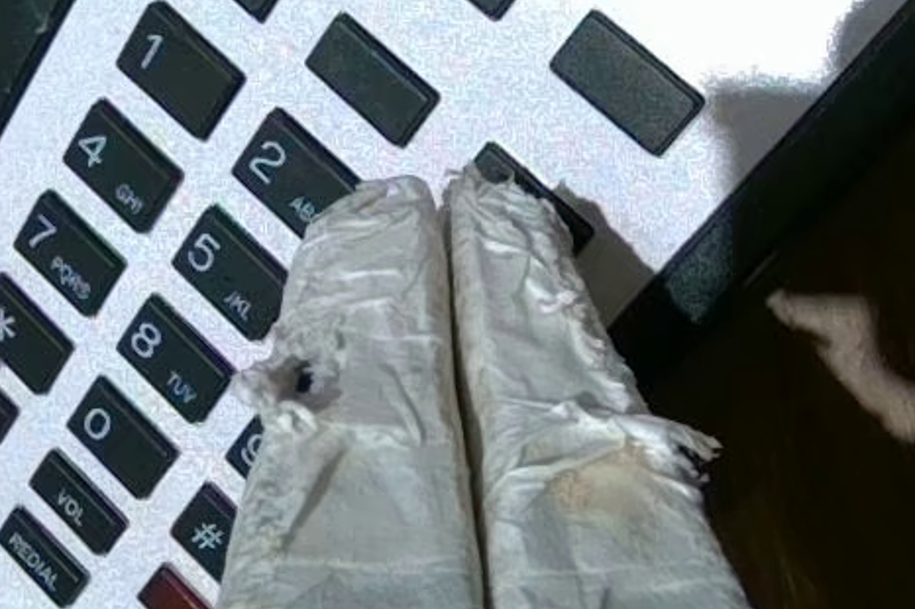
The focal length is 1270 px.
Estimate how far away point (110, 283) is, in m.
0.17
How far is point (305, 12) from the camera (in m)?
0.15
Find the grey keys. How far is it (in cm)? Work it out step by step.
Location: (179, 73)
Endpoints: (135, 29), (225, 111)
Span in the image = √((225 - 135)² + (111 - 29)²) = 122 px
Real span ≈ 1.6 cm
Depth = focal length · real span / span in the image = 1270 · 1.6 / 122 = 16.7 cm
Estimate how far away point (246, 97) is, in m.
0.15
